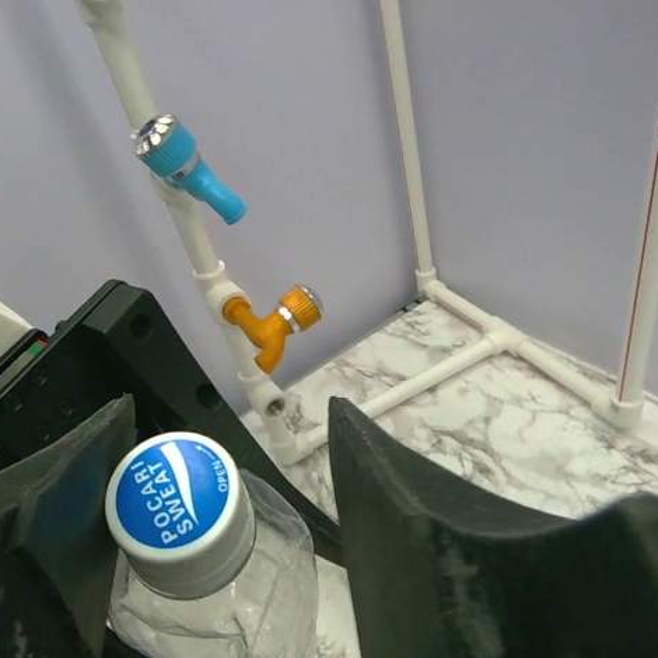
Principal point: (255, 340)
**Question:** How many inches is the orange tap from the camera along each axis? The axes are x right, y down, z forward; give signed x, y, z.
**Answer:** (1.5, -1.0, 19.4)

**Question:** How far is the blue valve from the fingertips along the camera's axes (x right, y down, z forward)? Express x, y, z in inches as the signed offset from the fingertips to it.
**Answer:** (-2.1, -5.9, 8.5)

